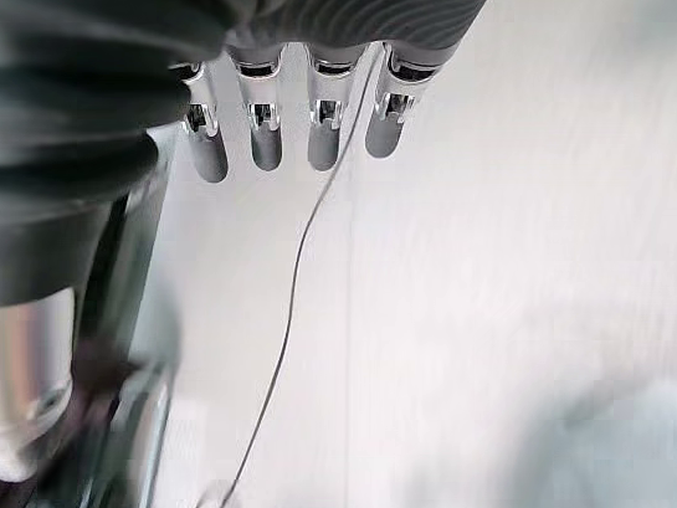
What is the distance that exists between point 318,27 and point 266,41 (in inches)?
0.45

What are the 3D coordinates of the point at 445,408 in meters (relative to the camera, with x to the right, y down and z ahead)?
(0.145, 0.211, 0.556)

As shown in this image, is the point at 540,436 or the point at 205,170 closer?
the point at 205,170

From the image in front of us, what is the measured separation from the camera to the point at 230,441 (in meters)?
0.782

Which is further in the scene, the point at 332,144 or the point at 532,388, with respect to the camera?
the point at 532,388

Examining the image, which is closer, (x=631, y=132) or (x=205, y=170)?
(x=205, y=170)

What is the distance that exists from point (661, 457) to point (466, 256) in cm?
30.7

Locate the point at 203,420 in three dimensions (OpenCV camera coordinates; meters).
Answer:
(-0.307, 0.376, 0.857)

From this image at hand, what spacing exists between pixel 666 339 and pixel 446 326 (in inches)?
9.34

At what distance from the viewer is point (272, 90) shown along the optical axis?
132mm

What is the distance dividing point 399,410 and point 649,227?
0.388 meters

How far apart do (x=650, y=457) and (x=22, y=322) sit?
0.543m

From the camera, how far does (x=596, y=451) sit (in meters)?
0.445

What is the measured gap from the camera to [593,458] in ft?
1.455

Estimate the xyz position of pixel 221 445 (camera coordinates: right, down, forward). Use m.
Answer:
(-0.244, 0.399, 0.793)

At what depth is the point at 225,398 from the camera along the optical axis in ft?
2.755

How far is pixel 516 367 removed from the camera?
1.716ft

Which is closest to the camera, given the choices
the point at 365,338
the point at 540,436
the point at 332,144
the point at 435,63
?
the point at 435,63

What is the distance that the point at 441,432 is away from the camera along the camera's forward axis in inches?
21.50

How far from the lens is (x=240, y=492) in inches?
28.38

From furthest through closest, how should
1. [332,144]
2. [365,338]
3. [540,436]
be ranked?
1. [365,338]
2. [540,436]
3. [332,144]

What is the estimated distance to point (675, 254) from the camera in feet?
1.544

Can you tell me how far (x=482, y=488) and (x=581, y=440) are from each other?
0.127 m
